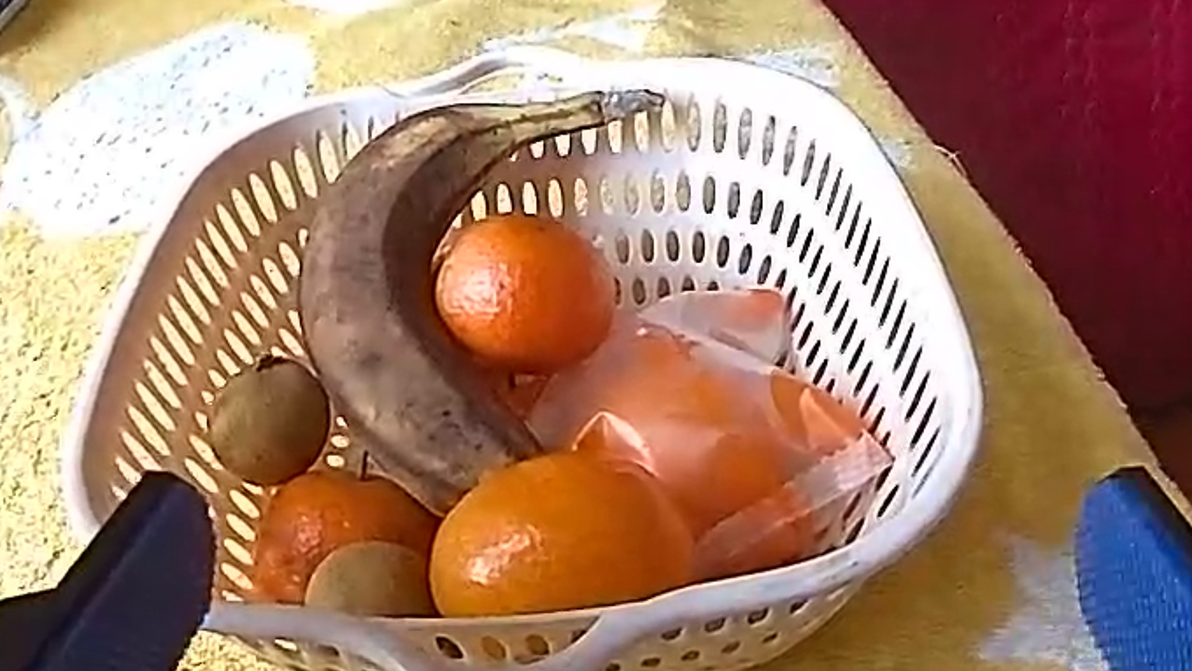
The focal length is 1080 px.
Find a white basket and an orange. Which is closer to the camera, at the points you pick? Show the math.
White basket: at (730, 183), depth ≈ 28.1 cm
Orange: at (563, 531), depth ≈ 16.8 cm
Comparison: 16.8 < 28.1
Closer: orange
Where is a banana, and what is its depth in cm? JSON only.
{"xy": [407, 389], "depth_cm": 21.1}
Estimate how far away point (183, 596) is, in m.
0.099
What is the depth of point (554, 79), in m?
0.283
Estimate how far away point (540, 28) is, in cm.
45.9
